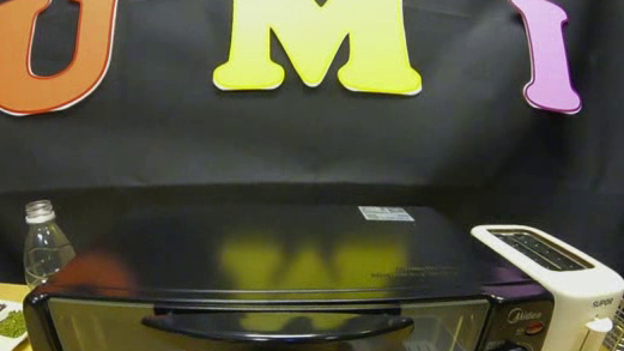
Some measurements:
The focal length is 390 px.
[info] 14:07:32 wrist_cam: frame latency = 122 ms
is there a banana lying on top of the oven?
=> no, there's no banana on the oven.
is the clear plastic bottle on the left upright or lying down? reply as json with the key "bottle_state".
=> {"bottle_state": "upright"}
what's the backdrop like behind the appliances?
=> it's a plain black backdrop with big colorful letters on it.
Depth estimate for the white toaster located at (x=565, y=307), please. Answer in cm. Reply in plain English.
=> The depth is 25.6 centimetres.
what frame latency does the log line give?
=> 122 ms
